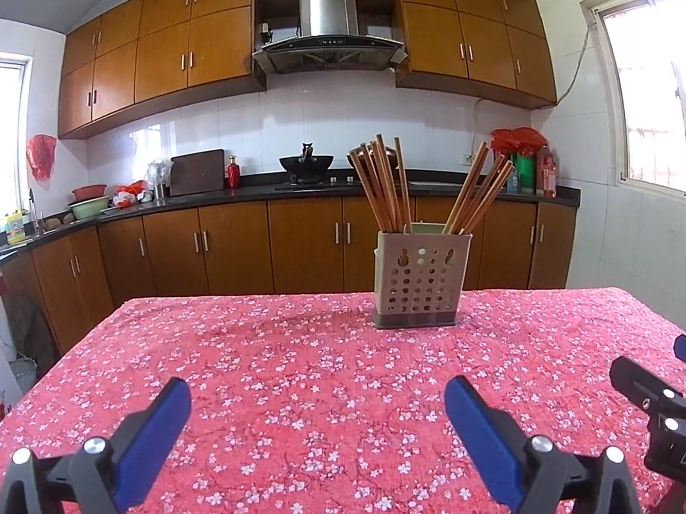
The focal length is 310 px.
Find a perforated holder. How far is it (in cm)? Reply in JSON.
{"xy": [419, 277], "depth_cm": 41.1}
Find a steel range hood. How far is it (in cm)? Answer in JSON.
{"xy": [330, 41], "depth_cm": 124.3}
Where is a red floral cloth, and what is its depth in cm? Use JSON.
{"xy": [319, 478], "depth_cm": 21.5}
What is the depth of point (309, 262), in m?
1.615
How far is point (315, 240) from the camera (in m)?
1.565
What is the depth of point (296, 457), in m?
0.236
